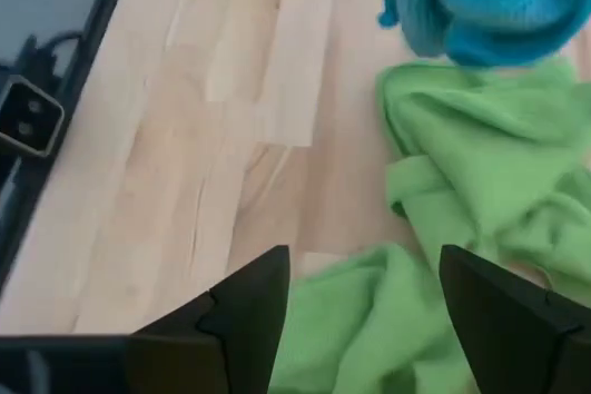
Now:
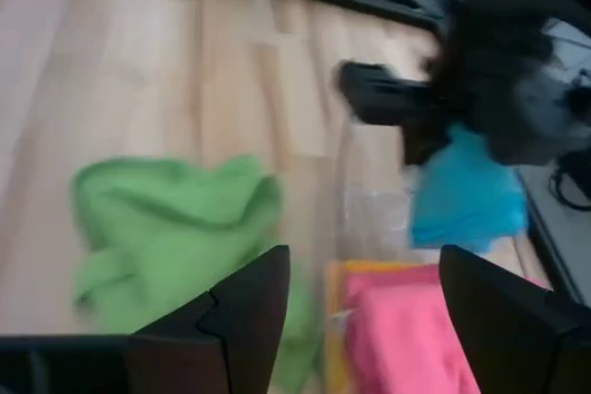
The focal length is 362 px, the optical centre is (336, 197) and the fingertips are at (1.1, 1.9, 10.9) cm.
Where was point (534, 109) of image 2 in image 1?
out of view
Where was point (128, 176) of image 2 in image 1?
[425, 80]
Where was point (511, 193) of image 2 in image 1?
out of view
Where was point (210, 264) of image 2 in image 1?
[533, 180]
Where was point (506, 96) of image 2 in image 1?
out of view
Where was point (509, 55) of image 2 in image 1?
out of view
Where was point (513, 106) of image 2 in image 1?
out of view
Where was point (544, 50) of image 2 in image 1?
out of view
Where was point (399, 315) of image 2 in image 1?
out of view
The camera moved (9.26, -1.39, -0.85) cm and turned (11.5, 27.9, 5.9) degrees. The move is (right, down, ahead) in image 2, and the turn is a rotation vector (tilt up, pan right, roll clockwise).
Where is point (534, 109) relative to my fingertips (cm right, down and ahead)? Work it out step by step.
In image 1: out of view, so can't triangulate
Estimated depth: about 20.4 cm
Right of the camera = (x - centre x) * depth / focal length = (534 - 336) * 20.4 / 362 = 11.2 cm
Down from the camera = (y - centre y) * depth / focal length = (109 - 197) * 20.4 / 362 = -5.0 cm
From the fingertips = (right, down, depth) - fingertips = (11.2, -5.0, 20.4) - (1.1, 1.9, 10.9) = (10.1, -6.9, 9.5) cm
Is that point where the fingertips would close? no
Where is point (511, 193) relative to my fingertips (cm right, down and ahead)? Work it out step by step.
In image 1: out of view, so can't triangulate
Estimated depth: about 23.0 cm
Right of the camera = (x - centre x) * depth / focal length = (511 - 336) * 23.0 / 362 = 11.1 cm
Down from the camera = (y - centre y) * depth / focal length = (193 - 197) * 23.0 / 362 = -0.3 cm
From the fingertips = (right, down, depth) - fingertips = (11.1, -0.3, 23.0) - (1.1, 1.9, 10.9) = (10.0, -2.2, 12.1) cm
Is that point where the fingertips would close? no
